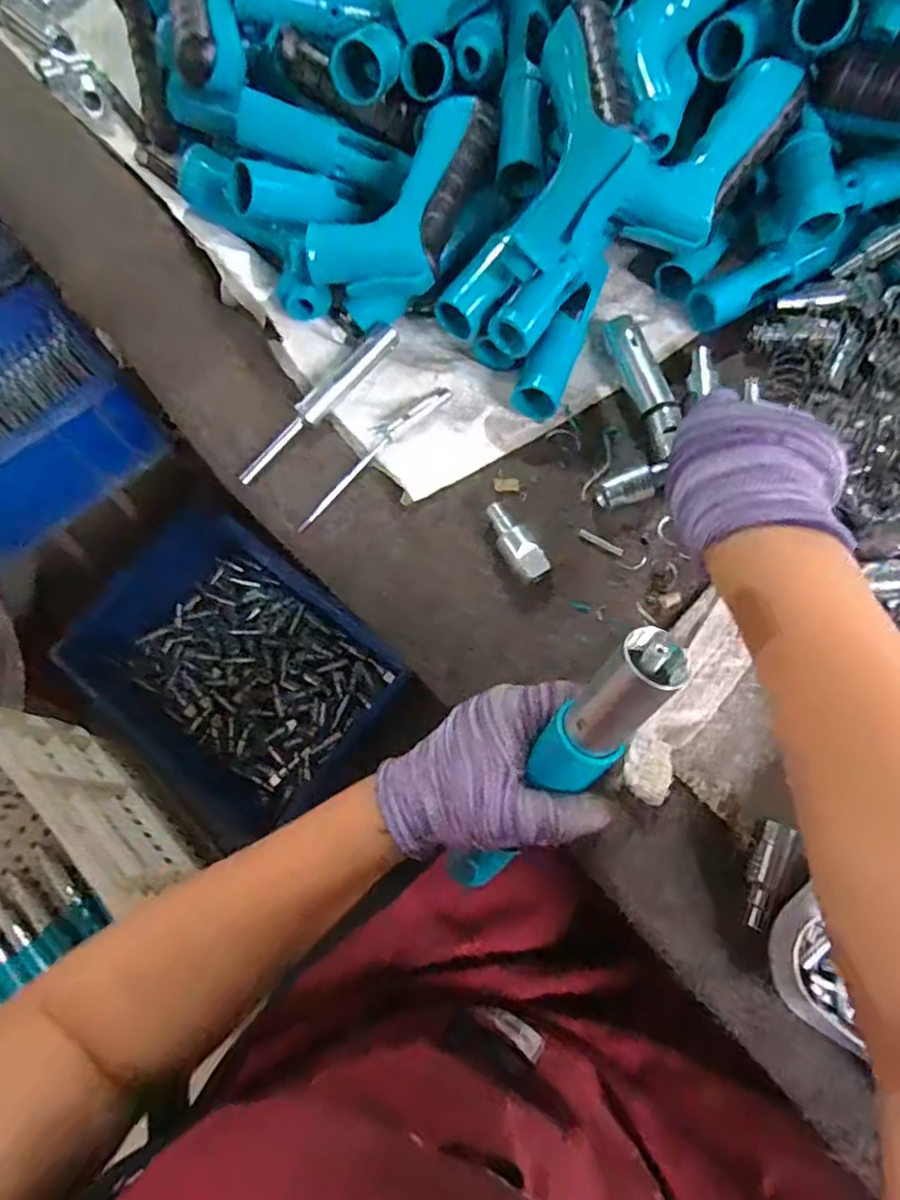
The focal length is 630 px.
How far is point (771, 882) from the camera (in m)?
0.30
